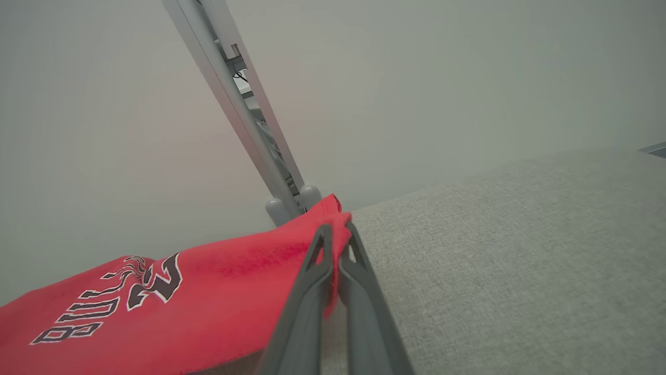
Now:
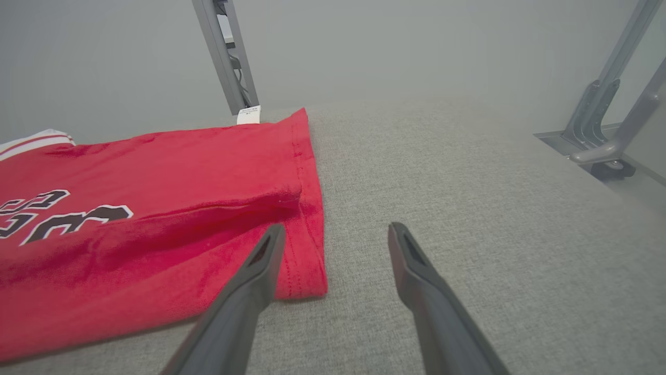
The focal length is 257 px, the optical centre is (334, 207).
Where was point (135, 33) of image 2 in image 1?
[157, 115]
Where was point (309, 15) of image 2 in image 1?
[367, 45]
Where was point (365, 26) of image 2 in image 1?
[447, 42]
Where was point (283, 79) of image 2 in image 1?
[339, 133]
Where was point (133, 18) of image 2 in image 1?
[152, 99]
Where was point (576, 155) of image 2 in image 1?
out of view
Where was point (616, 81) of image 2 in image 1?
out of view
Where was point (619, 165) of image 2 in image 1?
out of view
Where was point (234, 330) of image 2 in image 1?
on the gripper
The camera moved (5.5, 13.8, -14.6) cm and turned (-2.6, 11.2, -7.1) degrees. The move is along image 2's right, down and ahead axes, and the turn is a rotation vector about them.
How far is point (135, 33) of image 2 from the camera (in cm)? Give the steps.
In image 1: (157, 115)
Lens distortion: too large to triangulate
Depth ~ 48.2 cm
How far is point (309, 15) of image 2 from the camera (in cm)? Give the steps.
In image 1: (367, 45)
Lens distortion: small
Corrected for the turn = (367, 45) rotated by (2.6, -11.2, 7.1) degrees = (338, 33)
Parallax in x = 338 - 309 = 29 px
Pixels from centre = 338 - 334 = 4 px
Depth = (focal length * move right - pixels from centre * move ahead) / parallax = (257 * 5.5 - 4 * (-14.6)) / 29 = (1413.5 - (-58.4)) / 29 = 1471.9 / 29 = 50.8 cm
